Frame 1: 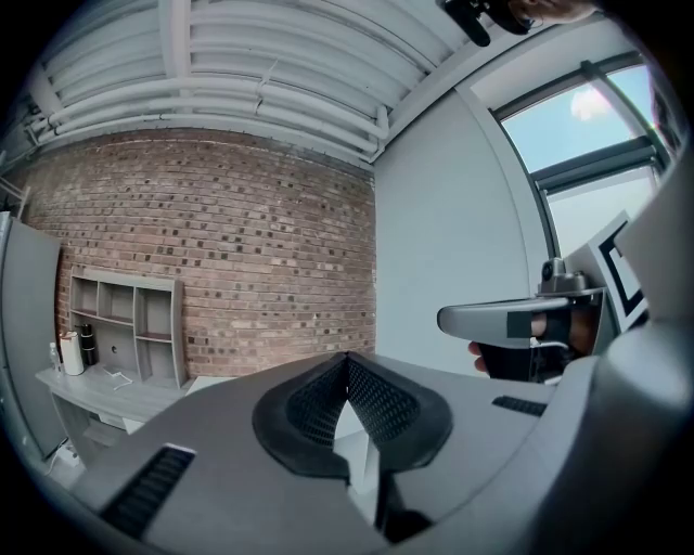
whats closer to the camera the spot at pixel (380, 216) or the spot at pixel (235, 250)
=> The spot at pixel (235, 250).
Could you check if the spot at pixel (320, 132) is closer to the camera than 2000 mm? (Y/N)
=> Y.
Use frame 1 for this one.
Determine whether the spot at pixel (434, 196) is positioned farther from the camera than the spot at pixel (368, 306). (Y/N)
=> N.
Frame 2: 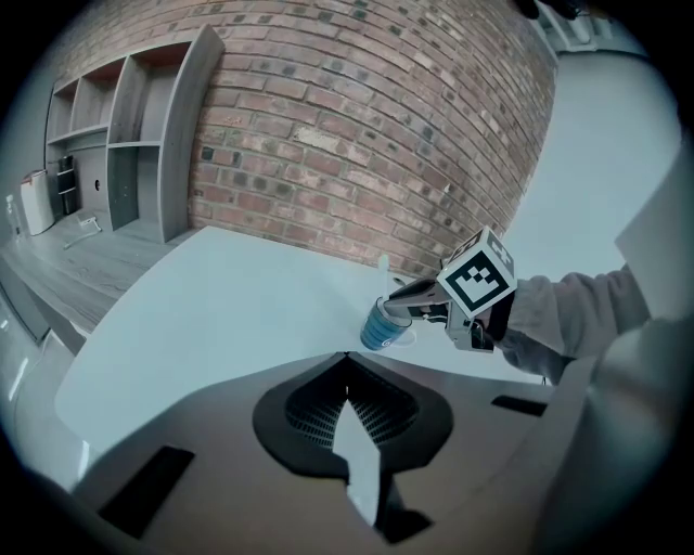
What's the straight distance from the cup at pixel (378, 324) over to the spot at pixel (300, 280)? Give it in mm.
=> About 238 mm.
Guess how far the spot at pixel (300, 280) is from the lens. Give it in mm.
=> About 414 mm.
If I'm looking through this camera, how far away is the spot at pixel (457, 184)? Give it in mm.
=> About 495 mm.
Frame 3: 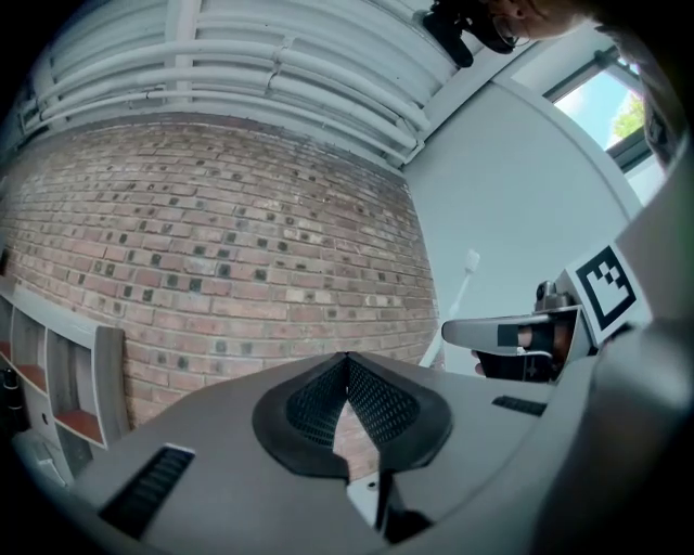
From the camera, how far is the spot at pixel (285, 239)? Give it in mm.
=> About 577 mm.
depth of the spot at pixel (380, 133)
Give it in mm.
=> About 879 mm.
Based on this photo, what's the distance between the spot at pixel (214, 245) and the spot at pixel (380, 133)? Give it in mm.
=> About 1161 mm.
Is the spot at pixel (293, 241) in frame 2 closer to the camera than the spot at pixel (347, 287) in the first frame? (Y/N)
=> Y.
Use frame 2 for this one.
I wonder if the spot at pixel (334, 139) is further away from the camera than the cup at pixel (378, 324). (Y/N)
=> Y.
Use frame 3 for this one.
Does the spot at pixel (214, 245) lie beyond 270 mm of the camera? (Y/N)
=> Y.
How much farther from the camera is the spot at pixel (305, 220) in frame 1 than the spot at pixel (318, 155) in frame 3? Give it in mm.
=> 300 mm.
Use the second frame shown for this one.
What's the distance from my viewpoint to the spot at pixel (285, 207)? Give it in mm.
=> About 466 mm.
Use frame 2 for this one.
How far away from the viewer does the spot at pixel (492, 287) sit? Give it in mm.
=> About 132 mm.
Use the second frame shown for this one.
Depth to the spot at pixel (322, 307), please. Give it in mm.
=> About 365 mm.
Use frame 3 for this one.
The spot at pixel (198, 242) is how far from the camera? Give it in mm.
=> About 424 mm.
